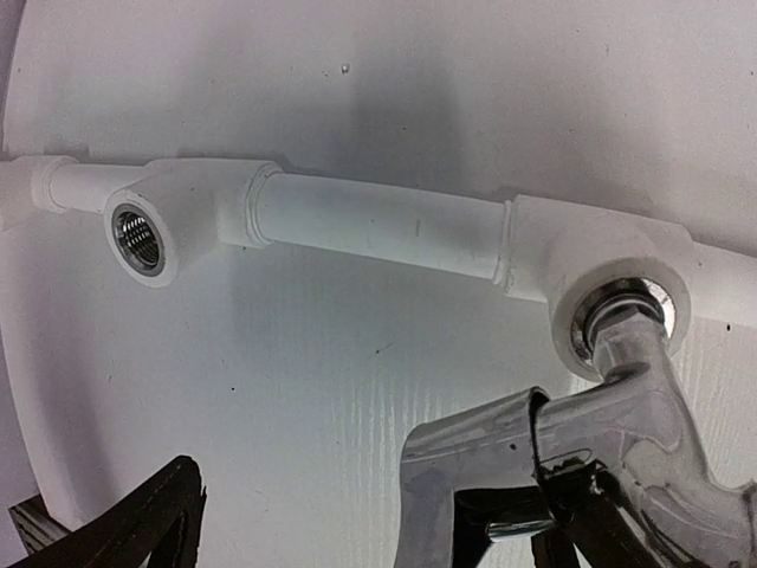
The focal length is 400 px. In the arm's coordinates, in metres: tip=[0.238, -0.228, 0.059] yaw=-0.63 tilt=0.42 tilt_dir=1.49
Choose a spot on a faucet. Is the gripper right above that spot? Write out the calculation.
Faucet: at (627, 404)
Spot straight below the gripper: (406, 391)
Gap right in the image ≈ 0.053 m
Gap up in the image ≈ 0.030 m, after correcting for the viewing angle (in raw pixels, the point is below the landing spot)
Image right, in the arm's axes = (cos(yaw), sin(yaw)) = (cos(-0.63), sin(-0.63)) = (0.808, -0.589)
Image up, in the arm's axes = (-sin(yaw), cos(yaw)) = (0.589, 0.808)
Move = gap right · image right + gap up · image up = 0.053 · (0.808, -0.589) + 0.030 · (0.589, 0.808) = (0.060, -0.007) m
New position = tip + move = (0.238, -0.228) + (0.060, -0.007) = (0.298, -0.235) m
Distance to move = √(0.060² + (-0.007)²) = 0.060 m
Lined up (within 0.02 m)? 0.060 ≥ 0.02, so no
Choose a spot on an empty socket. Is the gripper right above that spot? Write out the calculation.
Empty socket: at (136, 237)
Spot straight below the gripper: (406, 391)
Gap right in the image ≈ -0.087 m
Gap up in the image ≈ 0.063 m
Image right, in the arm's axes = (cos(yaw), sin(yaw)) = (cos(-0.63), sin(-0.63)) = (0.808, -0.589)
Image up, in the arm's axes = (-sin(yaw), cos(yaw)) = (0.589, 0.808)
Move = gap right · image right + gap up · image up = -0.087 · (0.808, -0.589) + 0.063 · (0.589, 0.808) = (-0.033, 0.102) m
New position = tip + move = (0.238, -0.228) + (-0.033, 0.102) = (0.205, -0.126) m
Distance to move = √((-0.033)² + 0.102²) = 0.107 m
Lined up (within 0.02 m)? 0.107 ≥ 0.02, so no
